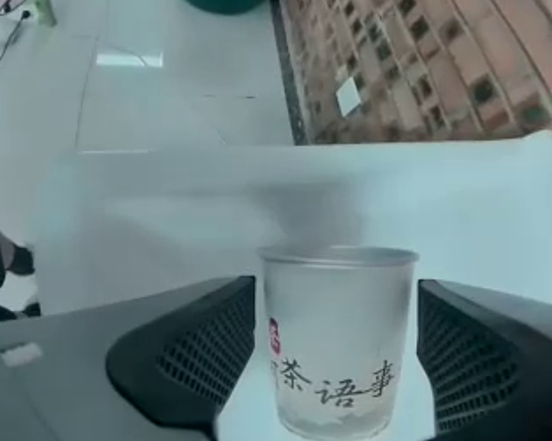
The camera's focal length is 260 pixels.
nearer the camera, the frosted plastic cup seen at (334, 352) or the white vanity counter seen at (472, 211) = frosted plastic cup
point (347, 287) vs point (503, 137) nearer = point (347, 287)
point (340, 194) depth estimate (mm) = 150
